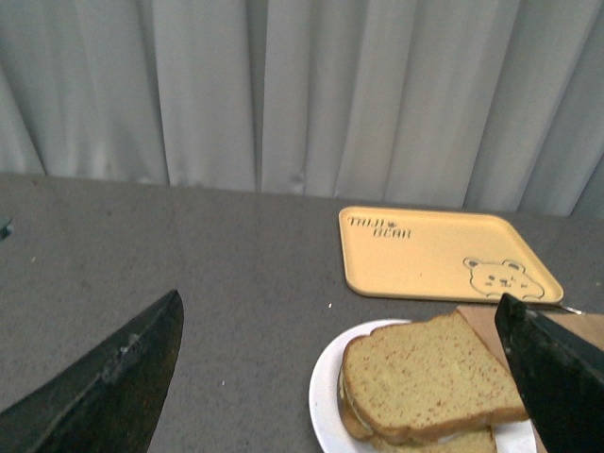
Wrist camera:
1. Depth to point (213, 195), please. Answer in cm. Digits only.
72.9
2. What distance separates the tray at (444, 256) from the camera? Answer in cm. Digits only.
60.5
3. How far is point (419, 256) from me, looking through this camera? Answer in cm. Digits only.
60.1
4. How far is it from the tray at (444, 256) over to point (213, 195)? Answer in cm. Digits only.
43.2
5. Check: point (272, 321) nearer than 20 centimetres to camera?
no
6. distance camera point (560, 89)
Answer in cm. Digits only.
61.4
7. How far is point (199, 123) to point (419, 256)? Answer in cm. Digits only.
44.5
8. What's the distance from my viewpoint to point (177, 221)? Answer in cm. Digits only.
64.2
